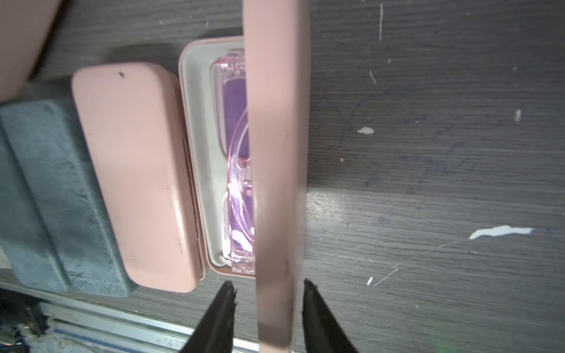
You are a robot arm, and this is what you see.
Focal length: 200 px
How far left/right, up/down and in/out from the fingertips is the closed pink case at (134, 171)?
Seen from the gripper's frame, the fingertips reach the closed pink case at (134, 171) by moving 9 cm to the left, 3 cm up and 6 cm forward.
